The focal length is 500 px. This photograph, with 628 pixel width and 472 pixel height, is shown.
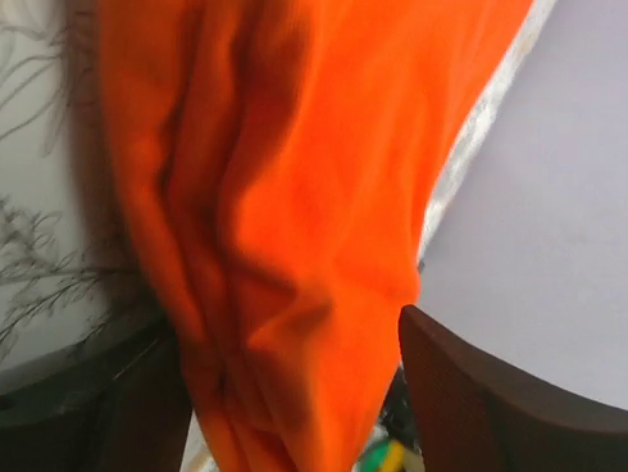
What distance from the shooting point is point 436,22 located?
16.5 cm

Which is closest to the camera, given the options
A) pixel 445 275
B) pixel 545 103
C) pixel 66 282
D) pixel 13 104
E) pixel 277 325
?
pixel 13 104

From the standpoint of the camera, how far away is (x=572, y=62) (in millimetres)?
665

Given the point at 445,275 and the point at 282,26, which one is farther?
the point at 445,275

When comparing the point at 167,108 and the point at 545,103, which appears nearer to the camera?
the point at 167,108

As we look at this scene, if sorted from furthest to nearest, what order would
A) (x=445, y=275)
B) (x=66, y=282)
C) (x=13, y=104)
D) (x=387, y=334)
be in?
(x=445, y=275) > (x=387, y=334) > (x=66, y=282) > (x=13, y=104)

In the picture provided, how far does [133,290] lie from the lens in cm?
11.7

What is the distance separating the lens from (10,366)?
0.092m

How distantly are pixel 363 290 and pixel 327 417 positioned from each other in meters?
0.043

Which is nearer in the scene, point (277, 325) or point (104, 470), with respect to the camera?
point (104, 470)

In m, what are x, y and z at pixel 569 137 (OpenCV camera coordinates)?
(0.349, -0.133, 0.693)

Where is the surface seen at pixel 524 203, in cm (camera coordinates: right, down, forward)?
(30.8, -4.7, 74.3)

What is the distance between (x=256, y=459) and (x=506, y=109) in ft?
2.240

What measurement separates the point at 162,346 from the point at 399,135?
0.104 meters

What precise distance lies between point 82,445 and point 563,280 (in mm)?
799

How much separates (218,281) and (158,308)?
0.032m

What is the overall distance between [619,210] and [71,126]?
2.529 feet

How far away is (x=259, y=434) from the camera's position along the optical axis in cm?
13.5

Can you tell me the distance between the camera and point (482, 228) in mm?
778

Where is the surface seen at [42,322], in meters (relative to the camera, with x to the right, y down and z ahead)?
(-0.052, 0.017, 0.095)

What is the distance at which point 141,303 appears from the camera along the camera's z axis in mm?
123

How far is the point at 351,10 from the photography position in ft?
0.409

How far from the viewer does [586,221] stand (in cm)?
71.8
